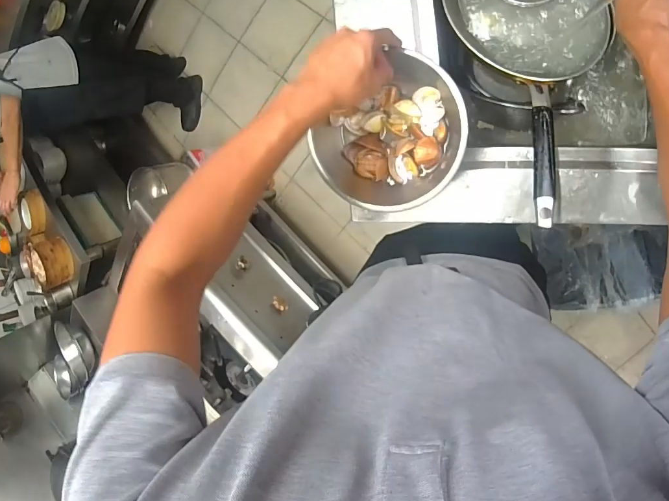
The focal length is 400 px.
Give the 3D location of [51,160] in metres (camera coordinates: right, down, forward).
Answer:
(-1.378, -0.413, 1.540)

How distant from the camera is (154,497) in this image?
0.180m

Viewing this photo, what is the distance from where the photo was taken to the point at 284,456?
0.224 metres

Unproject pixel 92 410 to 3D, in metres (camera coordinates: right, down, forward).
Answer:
(-0.168, 0.111, 0.223)

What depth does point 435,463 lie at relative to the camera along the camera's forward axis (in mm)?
212

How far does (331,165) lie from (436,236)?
2.196 feet

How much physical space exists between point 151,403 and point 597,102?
746 mm

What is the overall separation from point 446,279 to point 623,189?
289 mm

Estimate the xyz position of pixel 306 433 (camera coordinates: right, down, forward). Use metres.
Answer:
(-0.020, 0.121, 0.246)

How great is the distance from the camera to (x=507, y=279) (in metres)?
0.542

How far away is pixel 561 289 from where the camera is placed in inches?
33.46

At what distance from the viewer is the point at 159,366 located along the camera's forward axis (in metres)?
0.252

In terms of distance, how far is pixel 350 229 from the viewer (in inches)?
63.98

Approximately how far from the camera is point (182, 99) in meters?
1.754

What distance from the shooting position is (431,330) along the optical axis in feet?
1.227

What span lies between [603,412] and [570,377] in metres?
0.060
